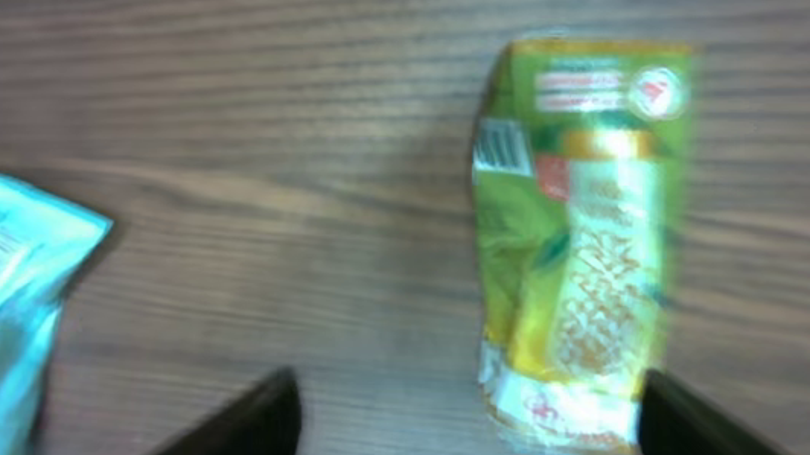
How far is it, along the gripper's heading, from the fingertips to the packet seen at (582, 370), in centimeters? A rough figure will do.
It's 3 centimeters.

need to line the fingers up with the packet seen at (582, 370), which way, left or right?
I'd say right.

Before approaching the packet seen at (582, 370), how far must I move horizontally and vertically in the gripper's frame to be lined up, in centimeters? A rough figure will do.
Move 3 centimeters to the right and 2 centimeters down.

